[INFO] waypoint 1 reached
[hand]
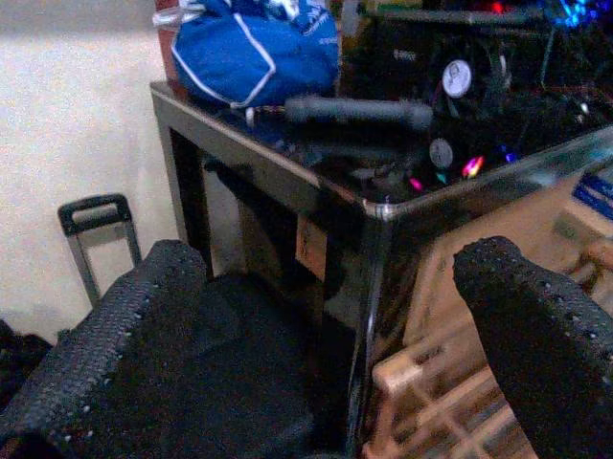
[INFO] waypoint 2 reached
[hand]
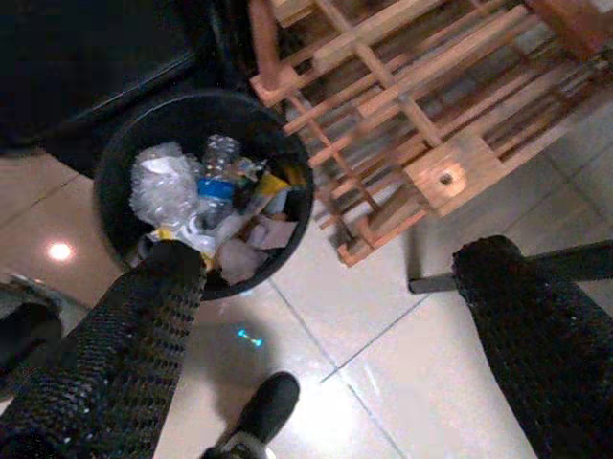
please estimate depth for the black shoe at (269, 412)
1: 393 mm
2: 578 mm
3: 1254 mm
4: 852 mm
2: 578 mm
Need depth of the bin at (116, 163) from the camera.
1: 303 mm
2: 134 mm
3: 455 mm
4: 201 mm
3: 455 mm
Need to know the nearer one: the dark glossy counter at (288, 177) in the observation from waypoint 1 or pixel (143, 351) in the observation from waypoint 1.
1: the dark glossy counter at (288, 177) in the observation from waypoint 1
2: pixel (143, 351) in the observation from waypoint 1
2: pixel (143, 351) in the observation from waypoint 1
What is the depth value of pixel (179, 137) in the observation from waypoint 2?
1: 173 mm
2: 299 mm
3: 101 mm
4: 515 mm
4: 515 mm
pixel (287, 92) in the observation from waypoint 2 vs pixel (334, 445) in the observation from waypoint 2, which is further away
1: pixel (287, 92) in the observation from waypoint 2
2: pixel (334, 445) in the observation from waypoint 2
2: pixel (334, 445) in the observation from waypoint 2
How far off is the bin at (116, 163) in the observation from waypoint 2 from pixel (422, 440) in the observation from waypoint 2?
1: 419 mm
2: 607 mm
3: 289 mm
2: 607 mm
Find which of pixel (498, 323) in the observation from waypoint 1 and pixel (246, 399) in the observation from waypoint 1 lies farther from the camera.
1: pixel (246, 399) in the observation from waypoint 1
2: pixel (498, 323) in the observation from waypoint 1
1: pixel (246, 399) in the observation from waypoint 1
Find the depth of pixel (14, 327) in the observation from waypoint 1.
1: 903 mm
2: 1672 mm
1: 903 mm
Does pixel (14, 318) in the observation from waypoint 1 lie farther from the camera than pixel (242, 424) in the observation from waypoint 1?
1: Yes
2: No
1: Yes
